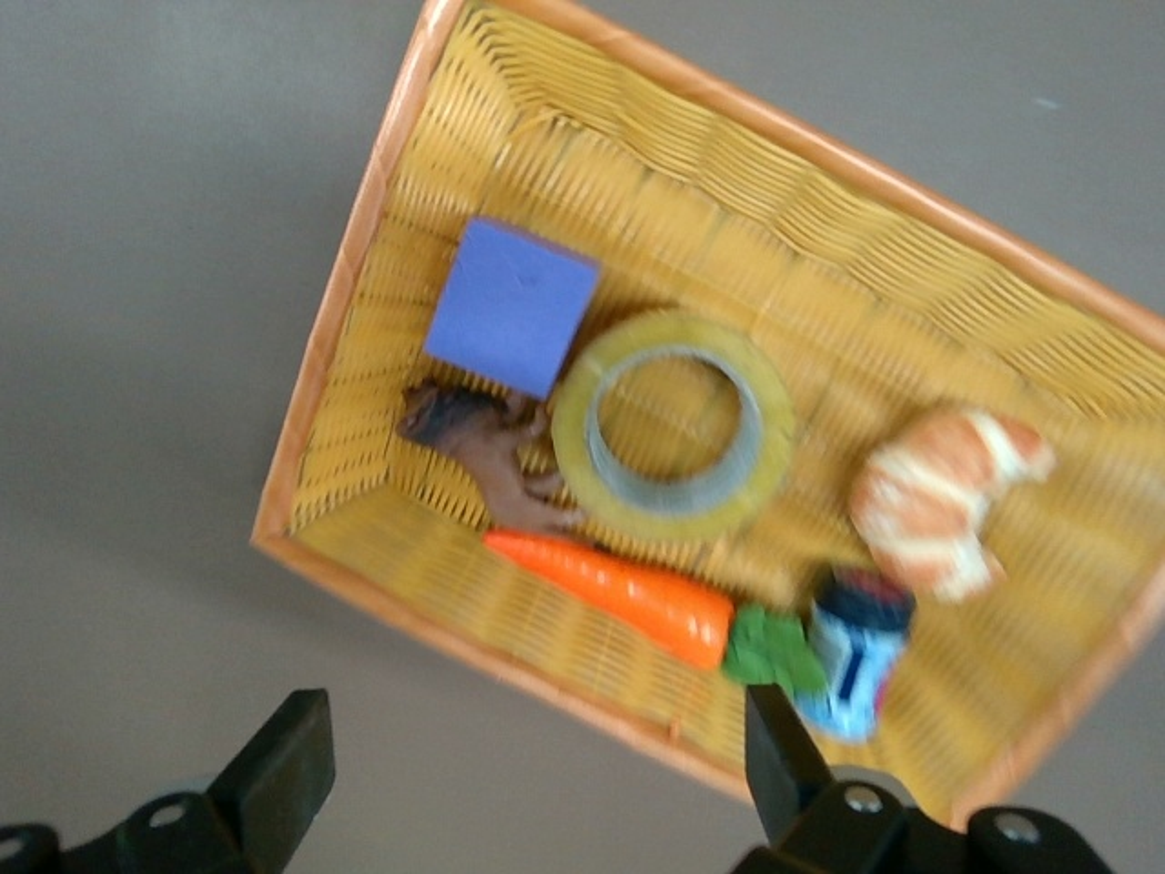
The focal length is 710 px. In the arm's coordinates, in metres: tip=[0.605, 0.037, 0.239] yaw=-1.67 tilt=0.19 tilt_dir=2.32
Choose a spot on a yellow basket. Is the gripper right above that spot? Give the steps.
Yellow basket: pixel (536, 117)
Where the gripper would land: (613, 450)
Gap right in the picture ≈ -0.035 m
Gap up in the picture ≈ 0.161 m
Picture right, in the arm's axes = (cos(yaw), sin(yaw)) = (cos(-1.67), sin(-1.67)) = (-0.099, -0.995)
Picture up, in the arm's axes = (-sin(yaw), cos(yaw)) = (0.995, -0.099)
Move = gap right · picture right + gap up · picture up = -0.035 · (-0.099, -0.995) + 0.161 · (0.995, -0.099) = (0.164, 0.019) m
Goal = tip + move = (0.605, 0.037) + (0.164, 0.019) = (0.769, 0.056) m
Distance to move = √(0.164² + 0.019²) = 0.165 m
Lined up (within 0.02 m)? 0.165 ≥ 0.02, so no
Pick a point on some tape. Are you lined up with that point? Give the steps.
Tape: pixel (698, 508)
Where the gripper would land: (613, 450)
Gap right in the picture ≈ 0.043 m
Gap up in the picture ≈ -0.022 m
Picture right, in the arm's axes = (cos(yaw), sin(yaw)) = (cos(-1.67), sin(-1.67)) = (-0.099, -0.995)
Picture up, in the arm's axes = (-sin(yaw), cos(yaw)) = (0.995, -0.099)
Move = gap right · picture right + gap up · picture up = 0.043 · (-0.099, -0.995) + (-0.022) · (0.995, -0.099) = (-0.026, -0.041) m
Goal = tip + move = (0.605, 0.037) + (-0.026, -0.041) = (0.579, -0.004) m
Distance to move = √((-0.026)² + (-0.041)²) = 0.049 m
Lined up (within 0.02 m)? 0.049 ≥ 0.02, so no
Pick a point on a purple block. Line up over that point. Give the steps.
Purple block: pixel (516, 295)
Where the gripper would land: (613, 450)
Gap right in the picture ≈ -0.037 m
Gap up in the picture ≈ 0.082 m
Picture right, in the arm's axes = (cos(yaw), sin(yaw)) = (cos(-1.67), sin(-1.67)) = (-0.099, -0.995)
Picture up, in the arm's axes = (-sin(yaw), cos(yaw)) = (0.995, -0.099)
Move = gap right · picture right + gap up · picture up = -0.037 · (-0.099, -0.995) + 0.082 · (0.995, -0.099) = (0.085, 0.029) m
Goal = tip + move = (0.605, 0.037) + (0.085, 0.029) = (0.690, 0.066) m
Distance to move = √(0.085² + 0.029²) = 0.090 m
Lined up before moving (within 0.02 m)? 0.090 ≥ 0.02, so no
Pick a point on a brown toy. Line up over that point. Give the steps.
Brown toy: pixel (466, 426)
Where the gripper would land: (613, 450)
Gap right in the picture ≈ -0.072 m
Gap up in the picture ≈ 0.016 m
Picture right, in the arm's axes = (cos(yaw), sin(yaw)) = (cos(-1.67), sin(-1.67)) = (-0.099, -0.995)
Picture up, in the arm's axes = (-sin(yaw), cos(yaw)) = (0.995, -0.099)
Move = gap right · picture right + gap up · picture up = -0.072 · (-0.099, -0.995) + 0.016 · (0.995, -0.099) = (0.023, 0.070) m
Goal = tip + move = (0.605, 0.037) + (0.023, 0.070) = (0.628, 0.107) m
Distance to move = √(0.023² + 0.070²) = 0.074 m
Lined up before moving (within 0.02 m)? 0.074 ≥ 0.02, so no
